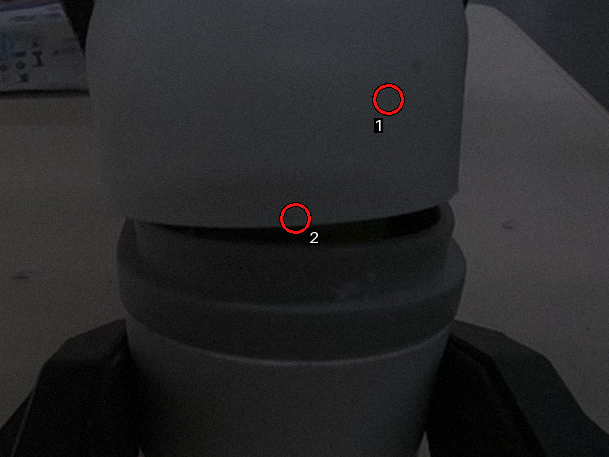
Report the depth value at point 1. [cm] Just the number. 7.1
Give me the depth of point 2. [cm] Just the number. 7.0
